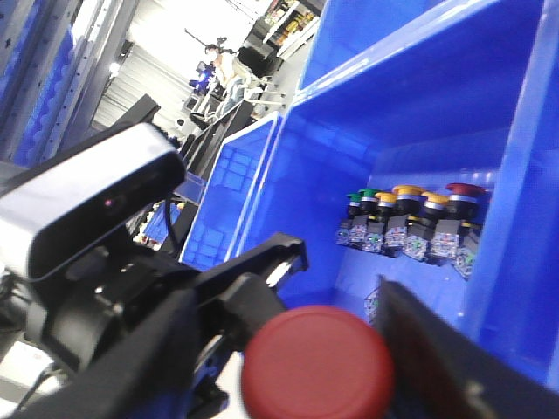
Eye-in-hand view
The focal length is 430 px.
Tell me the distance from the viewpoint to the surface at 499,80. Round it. 14 in
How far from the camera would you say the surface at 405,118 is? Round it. 20 in
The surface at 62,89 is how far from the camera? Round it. 34 in
